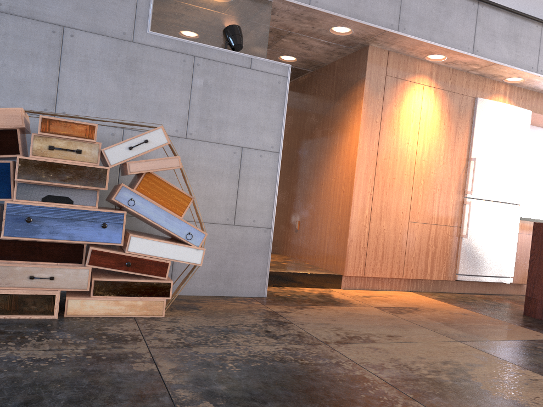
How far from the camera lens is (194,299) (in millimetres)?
4037

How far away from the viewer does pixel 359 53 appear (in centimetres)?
550

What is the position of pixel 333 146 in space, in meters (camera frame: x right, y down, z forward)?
(0.75, -0.69, 5.85)

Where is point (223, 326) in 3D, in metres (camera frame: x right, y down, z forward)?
(-0.32, 0.83, 3.26)

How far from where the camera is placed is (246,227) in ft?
14.3

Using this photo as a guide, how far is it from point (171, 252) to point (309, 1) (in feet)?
8.84

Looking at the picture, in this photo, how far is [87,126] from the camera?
10.2ft

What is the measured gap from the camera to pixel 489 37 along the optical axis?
535cm

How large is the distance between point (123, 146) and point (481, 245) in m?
4.63

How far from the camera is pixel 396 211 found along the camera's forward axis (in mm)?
5551

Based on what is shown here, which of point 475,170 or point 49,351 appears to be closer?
point 49,351

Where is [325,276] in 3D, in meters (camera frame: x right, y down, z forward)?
(0.59, 0.80, 5.30)

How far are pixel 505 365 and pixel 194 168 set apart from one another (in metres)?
2.77

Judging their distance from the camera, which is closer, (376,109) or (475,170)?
(376,109)

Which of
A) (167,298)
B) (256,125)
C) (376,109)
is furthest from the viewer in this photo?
(376,109)

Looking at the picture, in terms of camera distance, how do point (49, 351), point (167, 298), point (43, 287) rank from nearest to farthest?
point (49, 351) → point (43, 287) → point (167, 298)

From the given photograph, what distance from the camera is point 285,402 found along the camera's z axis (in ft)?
6.82

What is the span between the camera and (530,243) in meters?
6.39

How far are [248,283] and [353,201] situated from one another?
1.64 m

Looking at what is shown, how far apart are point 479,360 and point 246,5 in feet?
11.4

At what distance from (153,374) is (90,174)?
1446 millimetres

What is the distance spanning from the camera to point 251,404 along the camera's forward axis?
2029 millimetres

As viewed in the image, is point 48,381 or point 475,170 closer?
point 48,381
